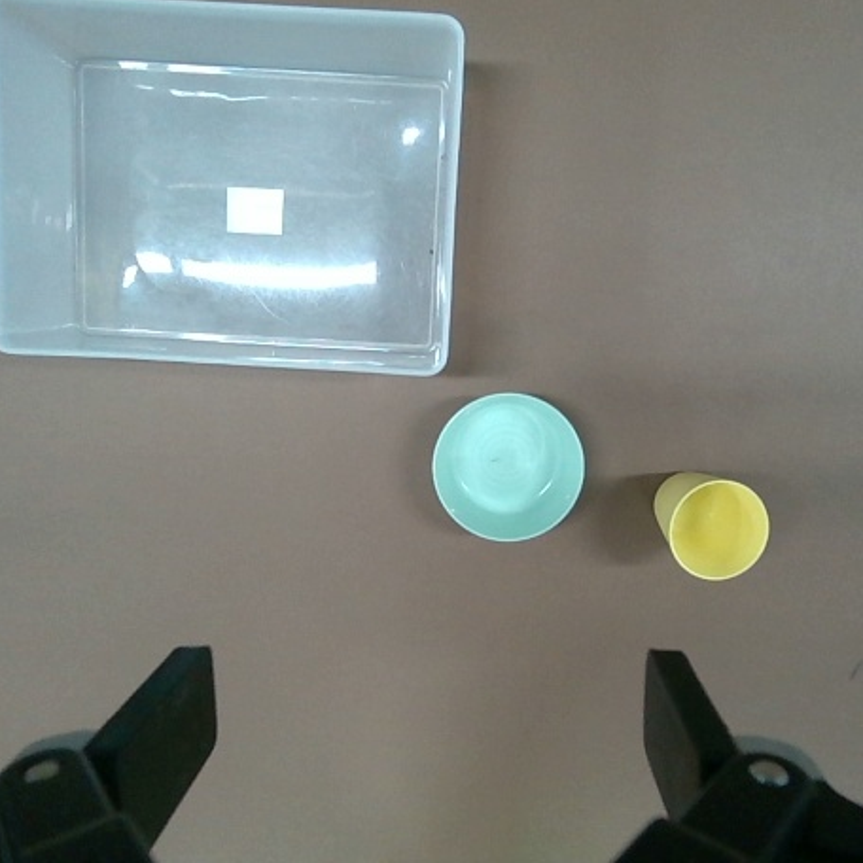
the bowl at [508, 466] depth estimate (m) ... 0.63
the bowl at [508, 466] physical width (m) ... 0.13
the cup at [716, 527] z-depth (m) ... 0.60
